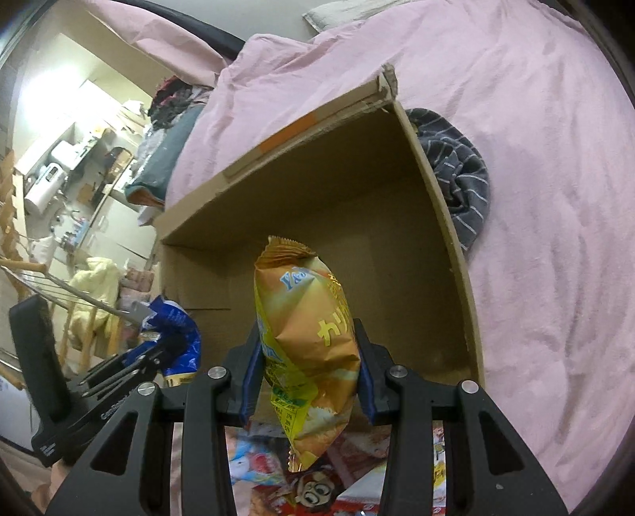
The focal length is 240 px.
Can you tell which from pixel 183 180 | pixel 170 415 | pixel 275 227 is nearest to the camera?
pixel 170 415

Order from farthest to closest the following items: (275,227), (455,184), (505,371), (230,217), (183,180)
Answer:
(183,180)
(275,227)
(230,217)
(455,184)
(505,371)

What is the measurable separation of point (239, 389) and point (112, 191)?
291.3cm

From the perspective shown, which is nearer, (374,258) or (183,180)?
(374,258)

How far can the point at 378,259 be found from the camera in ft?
0.703

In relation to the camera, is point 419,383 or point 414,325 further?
point 414,325

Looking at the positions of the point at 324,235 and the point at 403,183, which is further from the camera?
the point at 324,235

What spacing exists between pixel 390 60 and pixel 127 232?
8.746 feet

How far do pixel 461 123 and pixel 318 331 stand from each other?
1.069ft

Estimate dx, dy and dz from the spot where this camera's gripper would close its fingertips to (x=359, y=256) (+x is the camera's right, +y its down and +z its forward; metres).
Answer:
(0.047, -0.044, 0.096)

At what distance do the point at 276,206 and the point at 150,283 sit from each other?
7.561ft

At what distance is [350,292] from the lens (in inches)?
8.86

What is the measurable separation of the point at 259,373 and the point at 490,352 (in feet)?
0.577

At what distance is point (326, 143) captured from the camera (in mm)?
153

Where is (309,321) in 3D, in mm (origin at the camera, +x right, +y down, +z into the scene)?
(1, 21, 87)

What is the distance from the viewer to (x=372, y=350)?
9.3 centimetres

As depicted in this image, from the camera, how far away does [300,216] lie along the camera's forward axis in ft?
0.856

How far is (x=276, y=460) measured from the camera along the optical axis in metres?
0.160

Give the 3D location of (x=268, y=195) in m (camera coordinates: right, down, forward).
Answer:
(-0.035, -0.060, 0.209)

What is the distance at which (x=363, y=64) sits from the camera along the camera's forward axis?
458 millimetres

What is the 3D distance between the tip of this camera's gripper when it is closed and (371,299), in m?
0.100

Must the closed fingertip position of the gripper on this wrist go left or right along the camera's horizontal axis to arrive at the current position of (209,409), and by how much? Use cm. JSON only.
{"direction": "left", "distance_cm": 3.0}

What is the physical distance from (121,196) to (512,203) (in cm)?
294.5

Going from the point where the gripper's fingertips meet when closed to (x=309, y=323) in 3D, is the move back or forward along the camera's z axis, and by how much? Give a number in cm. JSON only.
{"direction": "back", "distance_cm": 4.3}

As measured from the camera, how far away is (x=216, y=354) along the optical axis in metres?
0.276

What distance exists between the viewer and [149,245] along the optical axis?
2256 millimetres

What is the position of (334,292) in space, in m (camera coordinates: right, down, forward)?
(0.011, 0.011, 0.096)
